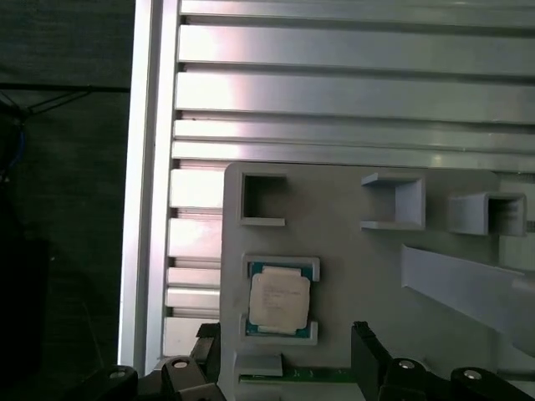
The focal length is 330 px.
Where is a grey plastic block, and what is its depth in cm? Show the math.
Location: (483, 213)
Opposite edges: (486, 234), (487, 192)
Size in the image = sqrt((487 - 486)**2 + (234 - 192)**2) = 42 px
Real size ~ 2.8 cm
Depth = focal length * real size / size in the image = 330 * 2.8 / 42 = 22.0 cm
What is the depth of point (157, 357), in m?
0.27
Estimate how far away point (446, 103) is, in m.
0.27
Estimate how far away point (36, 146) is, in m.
1.13
